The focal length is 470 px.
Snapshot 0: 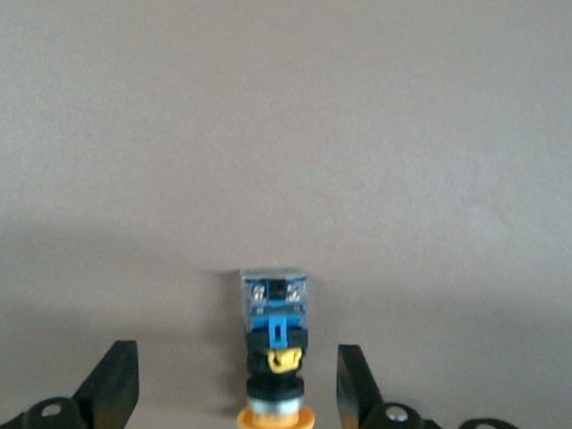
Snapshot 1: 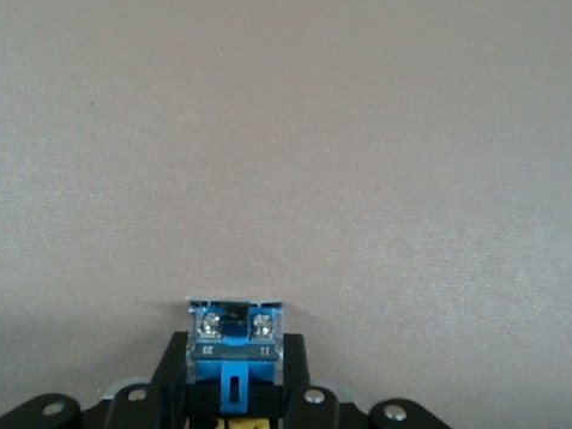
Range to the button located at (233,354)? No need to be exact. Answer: Approx. 14 centimetres.
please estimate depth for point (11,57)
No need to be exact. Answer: Approx. 19 centimetres.
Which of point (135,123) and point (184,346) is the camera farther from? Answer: Point (135,123).
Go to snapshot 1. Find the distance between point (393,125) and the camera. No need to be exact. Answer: Approx. 20 centimetres.
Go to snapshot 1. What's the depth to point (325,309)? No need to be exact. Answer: Approx. 18 centimetres.
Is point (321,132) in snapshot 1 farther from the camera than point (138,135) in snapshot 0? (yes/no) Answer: No.
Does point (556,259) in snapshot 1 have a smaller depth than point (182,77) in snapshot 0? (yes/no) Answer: Yes.
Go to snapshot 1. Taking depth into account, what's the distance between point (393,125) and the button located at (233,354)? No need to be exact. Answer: Approx. 11 centimetres.
